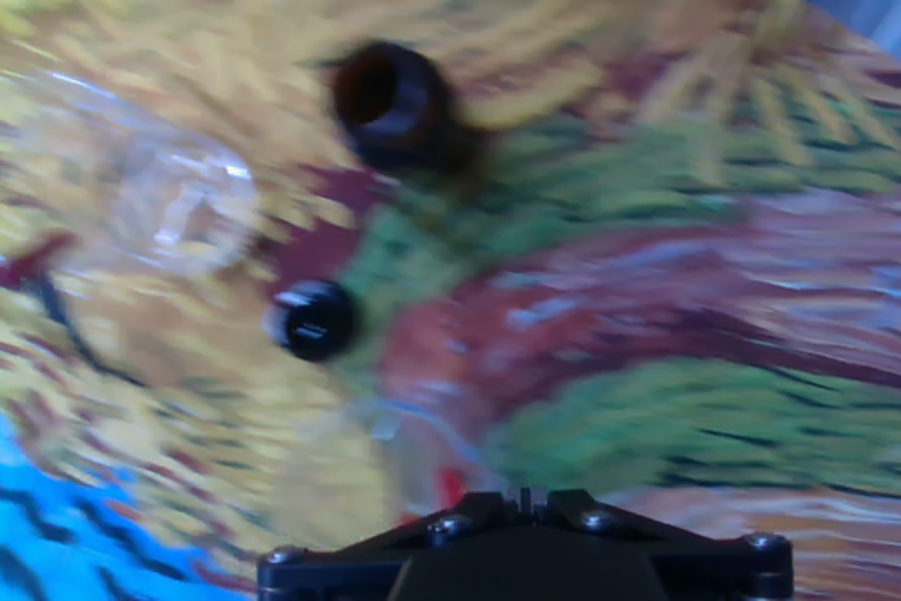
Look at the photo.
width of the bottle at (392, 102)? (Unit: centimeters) 5.1 cm
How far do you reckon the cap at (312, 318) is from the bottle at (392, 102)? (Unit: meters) 0.143 m
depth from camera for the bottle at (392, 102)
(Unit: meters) 0.319 m
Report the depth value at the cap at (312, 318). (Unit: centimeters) 40.8 cm
